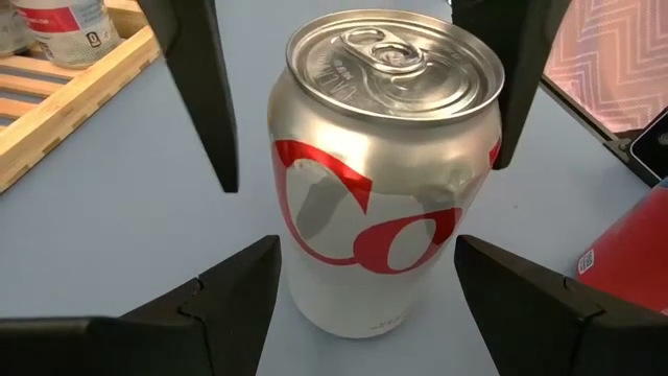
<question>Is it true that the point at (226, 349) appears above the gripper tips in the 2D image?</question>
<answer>No.</answer>
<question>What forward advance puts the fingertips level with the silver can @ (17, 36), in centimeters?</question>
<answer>20.1 cm.</answer>
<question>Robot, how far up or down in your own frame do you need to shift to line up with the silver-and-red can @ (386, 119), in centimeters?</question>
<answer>4.5 cm up.</answer>
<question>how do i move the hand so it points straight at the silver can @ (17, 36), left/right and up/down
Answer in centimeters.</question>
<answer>27.1 cm left, then 8.1 cm up.</answer>
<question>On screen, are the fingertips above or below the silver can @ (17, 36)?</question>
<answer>Below.</answer>
